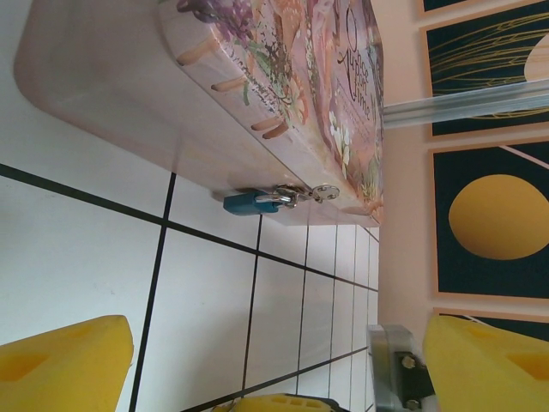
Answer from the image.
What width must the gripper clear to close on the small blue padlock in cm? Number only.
1.4

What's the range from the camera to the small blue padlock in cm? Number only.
19.3

